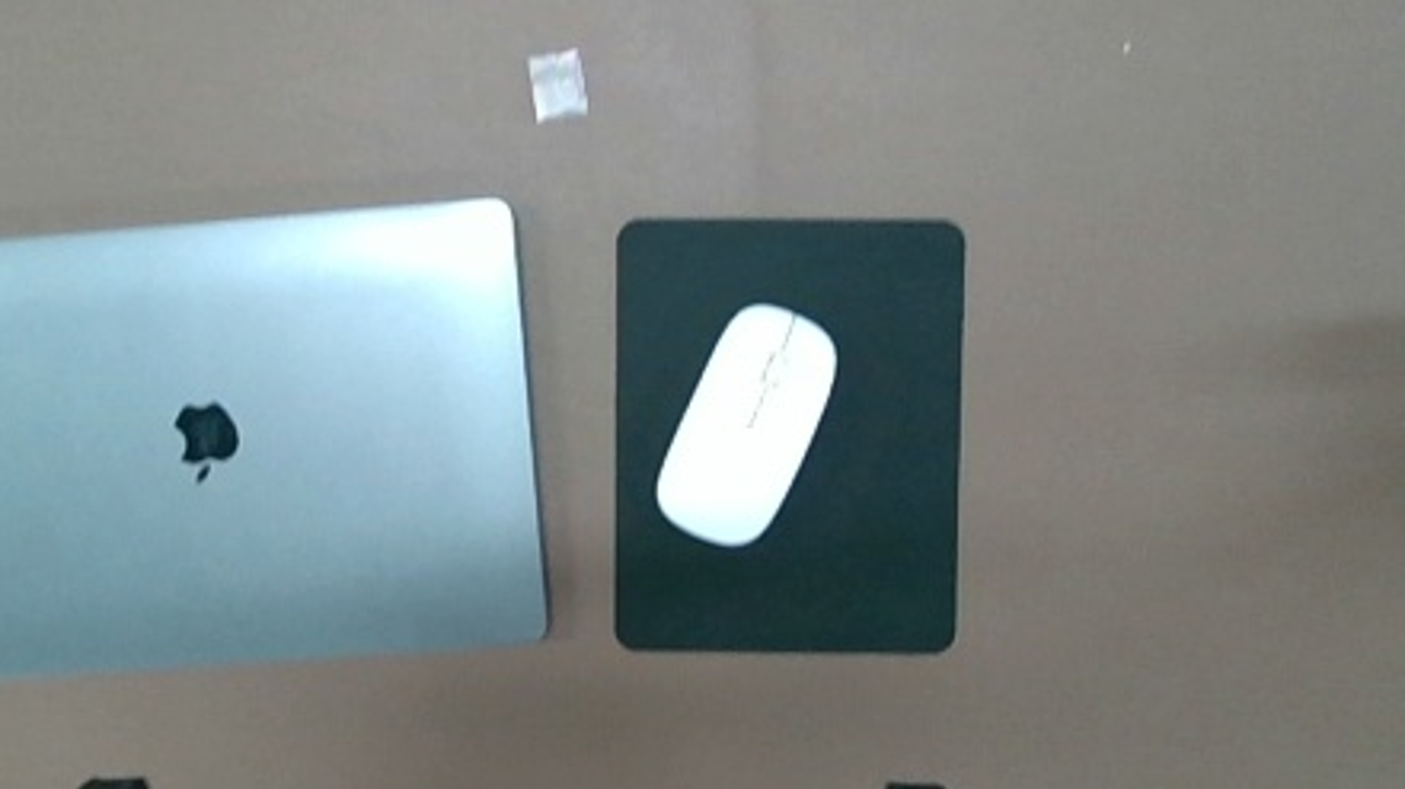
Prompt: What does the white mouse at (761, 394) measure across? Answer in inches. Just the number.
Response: 2.4

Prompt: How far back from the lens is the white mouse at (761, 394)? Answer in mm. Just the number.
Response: 583

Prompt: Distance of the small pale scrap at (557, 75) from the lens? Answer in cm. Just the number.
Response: 57.8

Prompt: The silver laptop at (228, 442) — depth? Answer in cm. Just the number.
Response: 58.1

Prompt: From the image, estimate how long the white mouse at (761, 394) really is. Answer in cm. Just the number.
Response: 11.5

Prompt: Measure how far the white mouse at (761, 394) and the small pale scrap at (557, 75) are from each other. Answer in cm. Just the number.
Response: 17.7

